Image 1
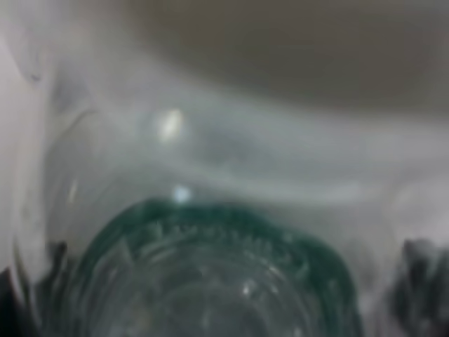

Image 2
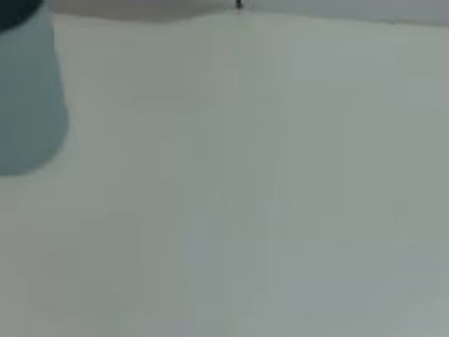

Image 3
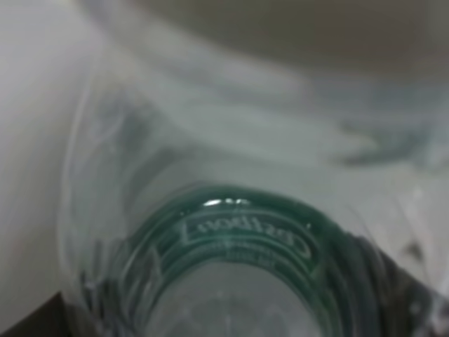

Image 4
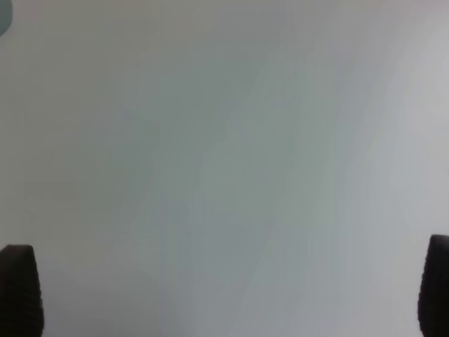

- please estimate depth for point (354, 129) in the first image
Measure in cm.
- It's 27.2 centimeters away.
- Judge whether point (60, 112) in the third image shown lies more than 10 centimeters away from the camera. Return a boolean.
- true
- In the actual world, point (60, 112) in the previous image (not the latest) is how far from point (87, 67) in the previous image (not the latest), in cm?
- Looks like 3.3 centimeters.
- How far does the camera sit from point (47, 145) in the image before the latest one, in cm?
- Close to 20.0 centimeters.
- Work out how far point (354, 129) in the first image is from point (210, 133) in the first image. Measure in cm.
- 9.3 centimeters
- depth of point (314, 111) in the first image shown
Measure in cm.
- Roughly 27.5 centimeters.
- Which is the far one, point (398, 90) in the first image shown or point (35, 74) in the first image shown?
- That's point (398, 90) in the first image shown.
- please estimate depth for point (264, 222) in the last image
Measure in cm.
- It's 40.7 centimeters away.
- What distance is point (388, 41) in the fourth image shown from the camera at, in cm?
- Point (388, 41) in the fourth image shown sits about 51.1 centimeters away.
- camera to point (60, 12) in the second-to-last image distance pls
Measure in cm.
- 24.1 centimeters, roughly.
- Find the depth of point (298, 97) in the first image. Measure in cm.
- Depth: 27.8 centimeters.
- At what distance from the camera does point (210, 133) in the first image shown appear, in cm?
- Roughly 25.6 centimeters from the viewpoint.
